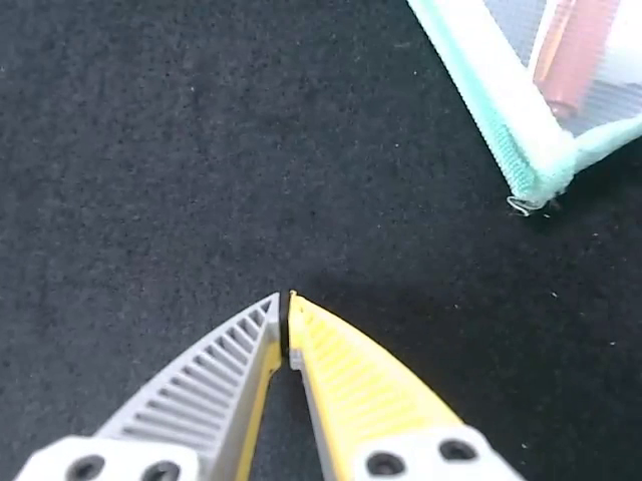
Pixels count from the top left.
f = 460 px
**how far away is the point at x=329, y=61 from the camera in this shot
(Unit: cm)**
14 centimetres.

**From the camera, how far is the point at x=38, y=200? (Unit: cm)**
14 centimetres.

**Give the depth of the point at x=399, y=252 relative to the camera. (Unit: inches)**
5 inches.

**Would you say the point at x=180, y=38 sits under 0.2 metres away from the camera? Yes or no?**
Yes.

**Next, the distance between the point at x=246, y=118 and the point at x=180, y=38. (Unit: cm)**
3 centimetres.

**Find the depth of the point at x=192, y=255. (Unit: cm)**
14 centimetres.

